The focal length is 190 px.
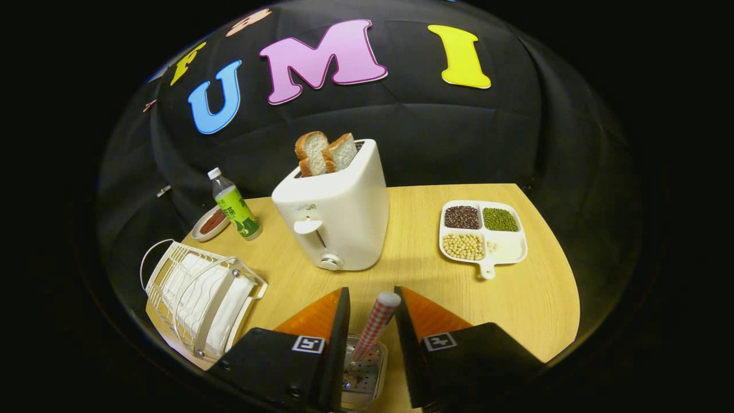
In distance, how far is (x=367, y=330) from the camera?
9.8cm

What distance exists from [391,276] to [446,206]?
0.182 meters

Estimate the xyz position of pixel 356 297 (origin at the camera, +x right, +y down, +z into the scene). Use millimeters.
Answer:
(-21, 134, 240)

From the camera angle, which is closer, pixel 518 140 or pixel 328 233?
pixel 328 233

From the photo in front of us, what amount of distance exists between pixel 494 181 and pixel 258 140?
0.805m

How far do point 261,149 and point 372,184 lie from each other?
486 millimetres

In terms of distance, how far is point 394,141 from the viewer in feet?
1.584

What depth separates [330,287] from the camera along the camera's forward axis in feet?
0.856

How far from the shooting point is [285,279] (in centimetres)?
28.8

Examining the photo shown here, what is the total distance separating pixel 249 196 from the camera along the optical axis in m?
0.655

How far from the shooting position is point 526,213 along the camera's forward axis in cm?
29.0

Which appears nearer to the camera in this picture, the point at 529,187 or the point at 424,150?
the point at 424,150

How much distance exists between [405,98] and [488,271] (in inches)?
18.86

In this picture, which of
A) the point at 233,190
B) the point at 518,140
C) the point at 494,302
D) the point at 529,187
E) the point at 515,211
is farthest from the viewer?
the point at 529,187

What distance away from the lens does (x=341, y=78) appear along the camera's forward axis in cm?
36.3

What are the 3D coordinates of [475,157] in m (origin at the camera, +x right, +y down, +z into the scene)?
(0.316, -0.200, 0.490)

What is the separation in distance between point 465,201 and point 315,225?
28.2 cm

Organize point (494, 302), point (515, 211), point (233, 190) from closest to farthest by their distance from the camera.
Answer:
point (494, 302)
point (515, 211)
point (233, 190)

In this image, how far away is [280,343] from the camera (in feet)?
0.188

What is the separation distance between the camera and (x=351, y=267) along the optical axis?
0.259m

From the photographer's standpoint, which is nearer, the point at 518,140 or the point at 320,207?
the point at 320,207

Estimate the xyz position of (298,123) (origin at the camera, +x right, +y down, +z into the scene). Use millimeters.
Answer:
(-213, -303, 454)

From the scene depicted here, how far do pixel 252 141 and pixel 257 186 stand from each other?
20.4cm
